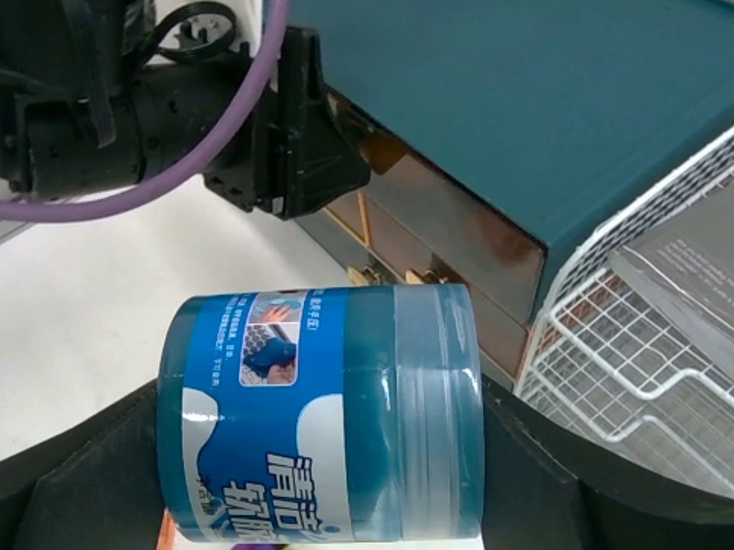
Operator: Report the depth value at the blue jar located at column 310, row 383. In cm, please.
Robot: Somewhere near 11.8 cm.
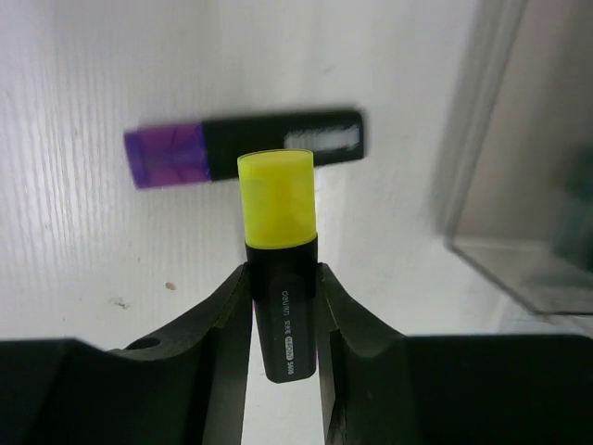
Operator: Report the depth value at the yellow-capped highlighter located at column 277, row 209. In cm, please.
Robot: Somewhere near 12.4 cm.
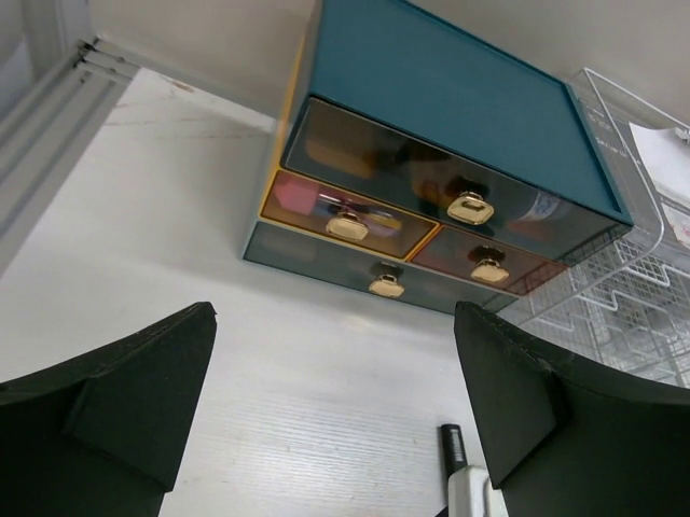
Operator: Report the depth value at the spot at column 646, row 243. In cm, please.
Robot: Somewhere near 42.2 cm.
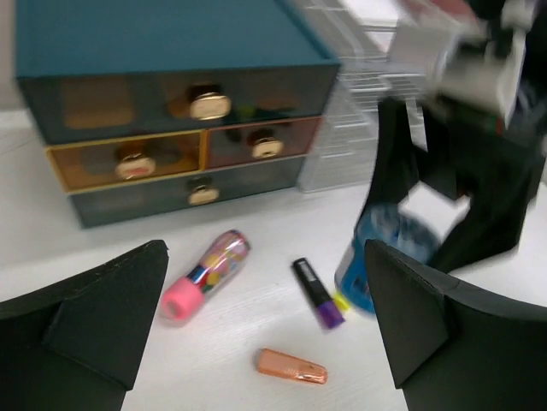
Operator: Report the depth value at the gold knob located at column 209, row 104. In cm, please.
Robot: Somewhere near 35.5 cm.
